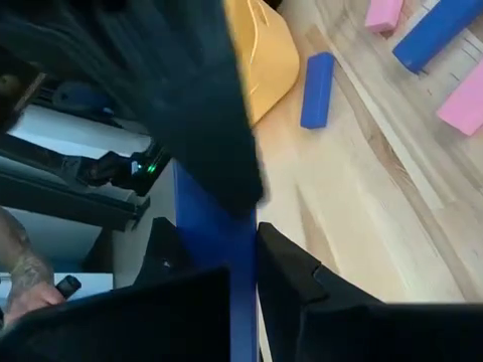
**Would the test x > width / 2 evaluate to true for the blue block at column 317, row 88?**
Yes

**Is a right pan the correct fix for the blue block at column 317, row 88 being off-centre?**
Yes

